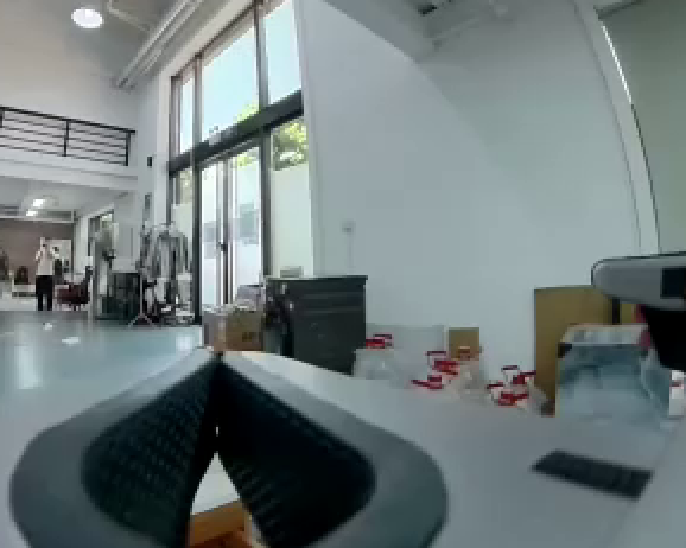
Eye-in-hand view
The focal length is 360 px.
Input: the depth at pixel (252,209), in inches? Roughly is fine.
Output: About 164 in.
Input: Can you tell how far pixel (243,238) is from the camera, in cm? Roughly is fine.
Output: Roughly 428 cm.
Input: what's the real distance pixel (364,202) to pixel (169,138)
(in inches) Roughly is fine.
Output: About 172 in apart.
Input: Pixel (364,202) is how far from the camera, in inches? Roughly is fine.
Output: Depth: 112 in.
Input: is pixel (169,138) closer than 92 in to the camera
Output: Nope
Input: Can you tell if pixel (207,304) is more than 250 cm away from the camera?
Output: Yep
